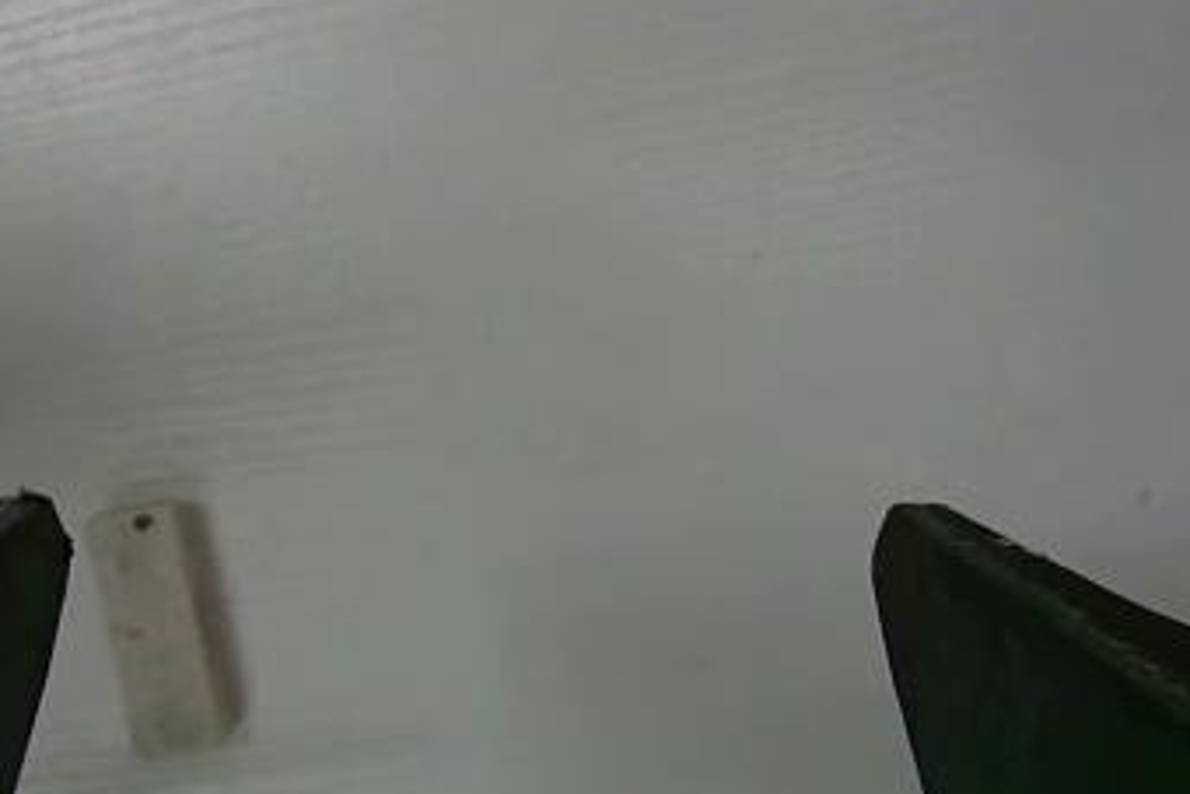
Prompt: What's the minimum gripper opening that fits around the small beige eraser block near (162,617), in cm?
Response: 2.6 cm.

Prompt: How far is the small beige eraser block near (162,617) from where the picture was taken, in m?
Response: 0.290 m.

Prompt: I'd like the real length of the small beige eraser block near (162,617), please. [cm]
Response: 5.4 cm.

